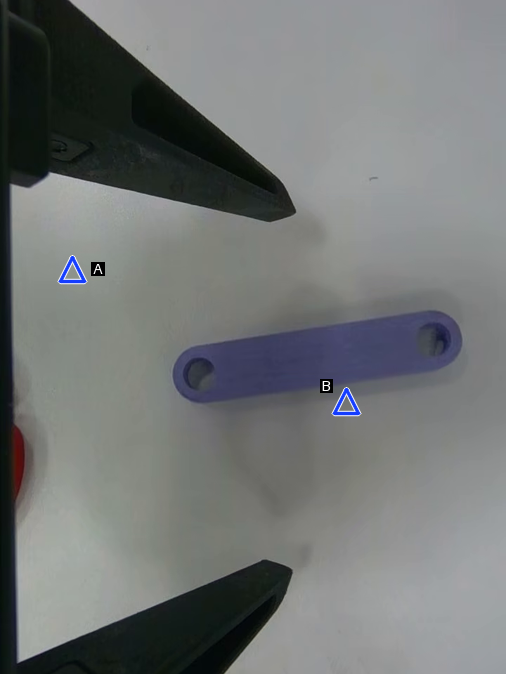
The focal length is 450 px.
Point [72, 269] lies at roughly 6.2 inches from the camera.
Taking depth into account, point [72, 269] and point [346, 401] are 4.0 inches apart.
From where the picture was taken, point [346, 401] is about 5.6 inches away.
